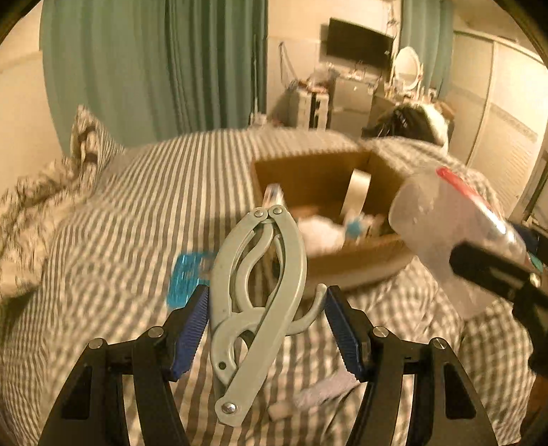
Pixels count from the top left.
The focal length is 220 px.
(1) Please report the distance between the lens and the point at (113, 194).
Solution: about 39.0 centimeters
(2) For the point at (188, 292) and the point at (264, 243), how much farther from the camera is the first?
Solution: about 13.6 centimeters
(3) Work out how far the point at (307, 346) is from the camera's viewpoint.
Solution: about 23.7 centimeters
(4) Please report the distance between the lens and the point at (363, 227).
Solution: about 30.6 centimeters
